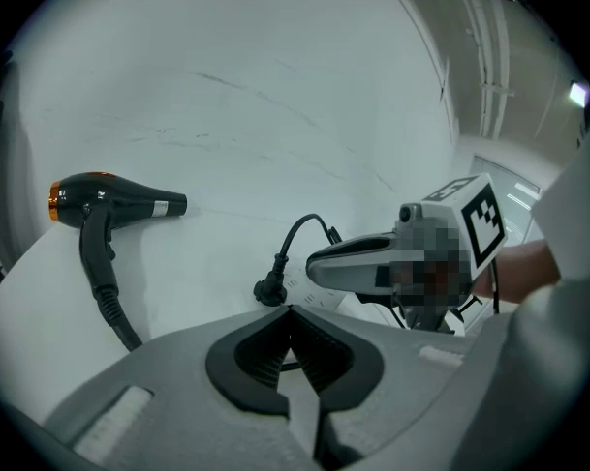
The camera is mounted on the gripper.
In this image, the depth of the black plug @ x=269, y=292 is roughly 13.3 centimetres.
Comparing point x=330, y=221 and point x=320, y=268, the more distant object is point x=330, y=221.
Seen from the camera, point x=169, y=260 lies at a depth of 15.9 centimetres.
